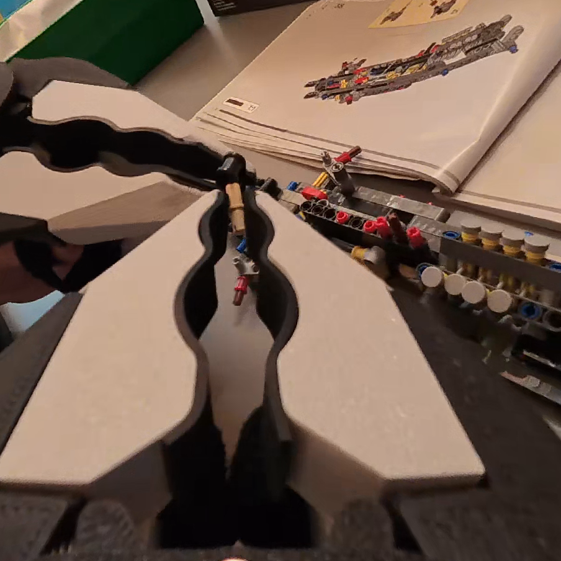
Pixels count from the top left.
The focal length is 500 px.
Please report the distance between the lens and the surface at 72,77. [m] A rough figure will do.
Estimated at 0.19m.
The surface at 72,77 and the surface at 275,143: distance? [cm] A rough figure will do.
Somewhere around 18cm.
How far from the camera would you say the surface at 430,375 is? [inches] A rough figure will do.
Around 3in.
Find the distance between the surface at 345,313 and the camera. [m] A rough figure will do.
It's roughly 0.09m from the lens.
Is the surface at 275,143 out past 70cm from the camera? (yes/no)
No
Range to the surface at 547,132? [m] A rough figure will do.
0.26m.
